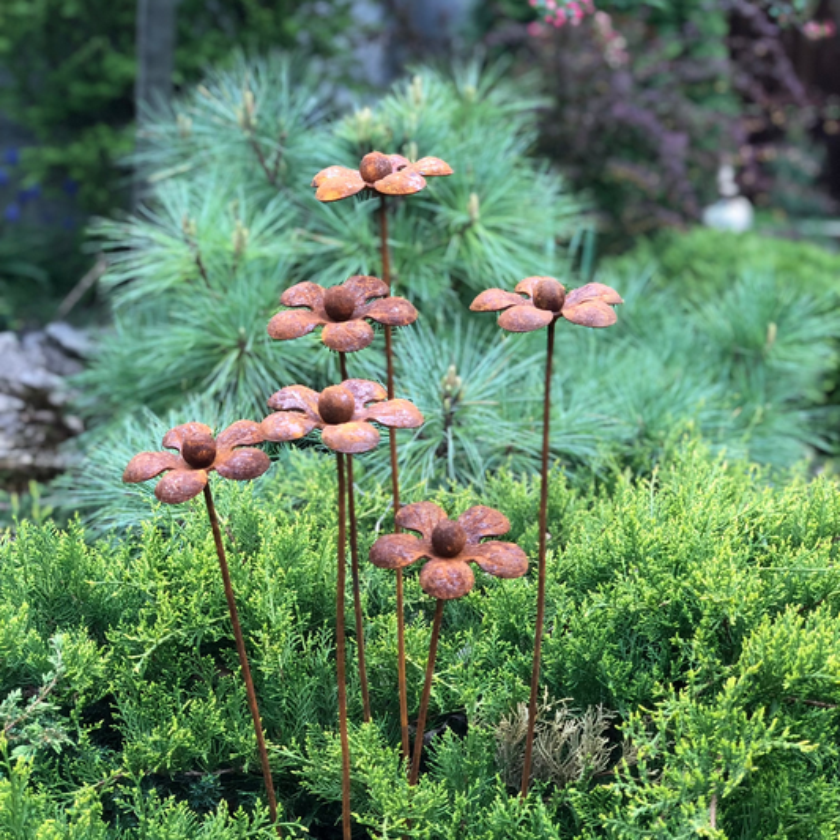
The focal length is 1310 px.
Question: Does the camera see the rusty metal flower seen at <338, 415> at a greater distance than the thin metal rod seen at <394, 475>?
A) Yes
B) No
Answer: B)

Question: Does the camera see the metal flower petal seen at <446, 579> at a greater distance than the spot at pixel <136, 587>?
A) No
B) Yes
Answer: A)

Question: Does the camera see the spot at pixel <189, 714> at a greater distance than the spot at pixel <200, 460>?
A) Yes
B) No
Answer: A)

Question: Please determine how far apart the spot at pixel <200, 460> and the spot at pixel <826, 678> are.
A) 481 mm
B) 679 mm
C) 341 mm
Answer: A)

